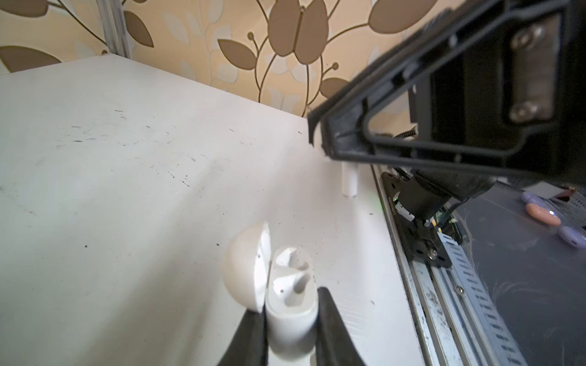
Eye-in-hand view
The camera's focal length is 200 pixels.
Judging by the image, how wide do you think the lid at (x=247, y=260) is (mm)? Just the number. 19
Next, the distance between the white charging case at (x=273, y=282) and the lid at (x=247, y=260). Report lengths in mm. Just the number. 13
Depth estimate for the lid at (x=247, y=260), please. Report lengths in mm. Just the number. 81
